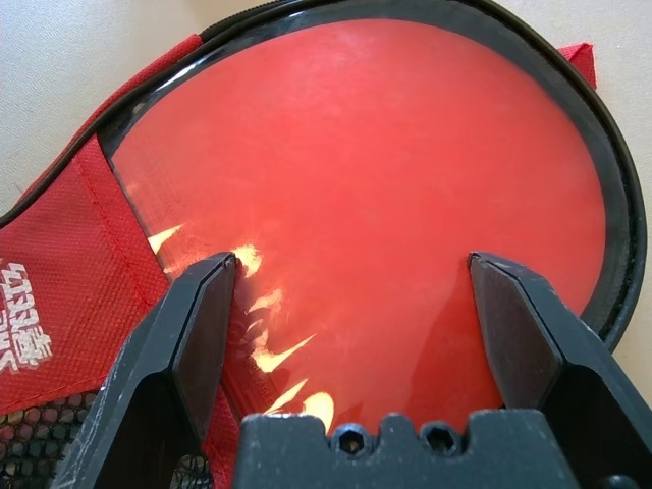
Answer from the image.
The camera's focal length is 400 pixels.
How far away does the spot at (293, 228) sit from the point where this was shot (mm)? 130
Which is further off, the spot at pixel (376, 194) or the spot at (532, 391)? spot at pixel (376, 194)
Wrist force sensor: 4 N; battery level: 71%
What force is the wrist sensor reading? It reads 4 N.
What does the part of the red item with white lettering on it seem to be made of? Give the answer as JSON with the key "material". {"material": "woven fabric"}
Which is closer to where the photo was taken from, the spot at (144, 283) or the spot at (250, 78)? spot at (144, 283)
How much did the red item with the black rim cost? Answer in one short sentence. I can't tell its price from the photo.
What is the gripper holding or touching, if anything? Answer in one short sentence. The gripper's jaws are open and don't seem to be gripping anything, though they are over or against a red item with a black rim.
